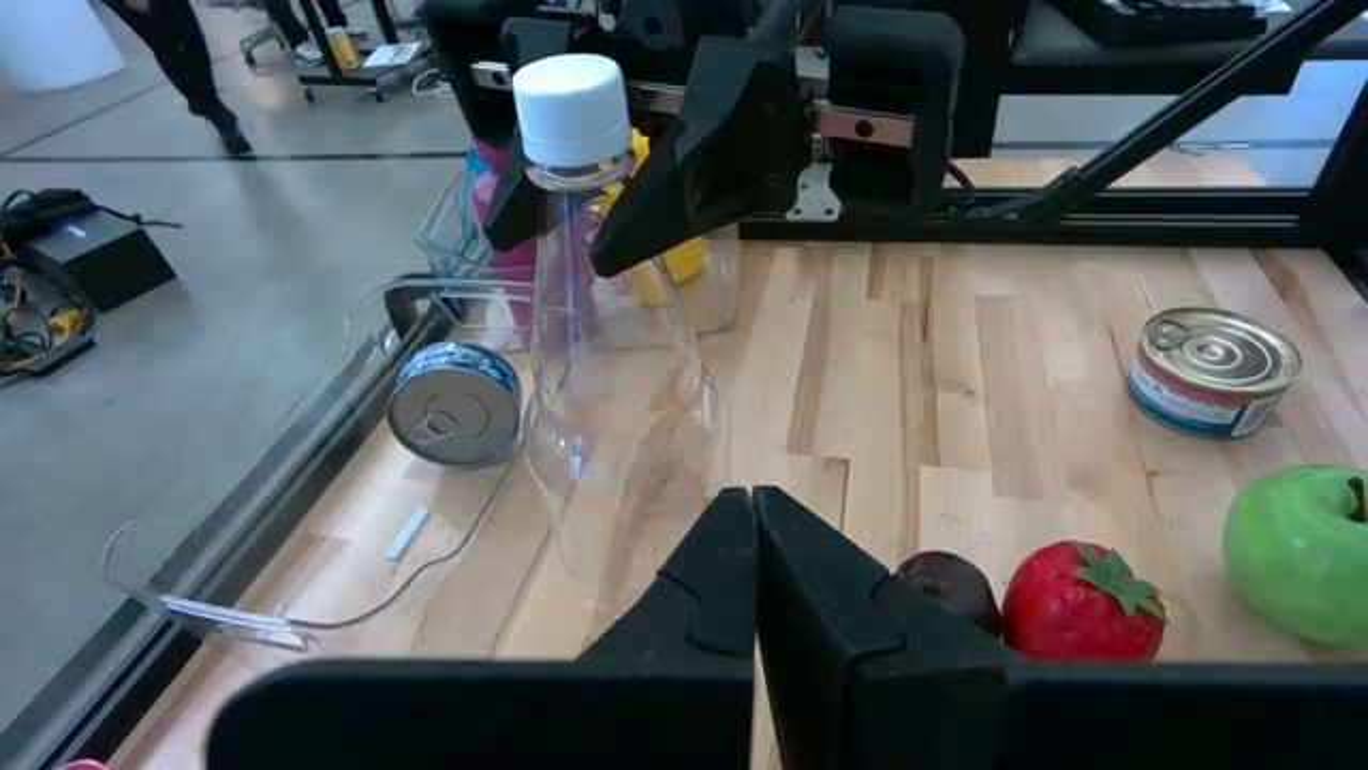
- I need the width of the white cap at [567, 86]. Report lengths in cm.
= 2.9
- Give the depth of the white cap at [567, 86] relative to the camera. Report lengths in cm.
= 17.8
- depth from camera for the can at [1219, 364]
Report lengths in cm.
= 42.2
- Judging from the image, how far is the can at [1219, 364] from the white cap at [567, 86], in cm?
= 43.7
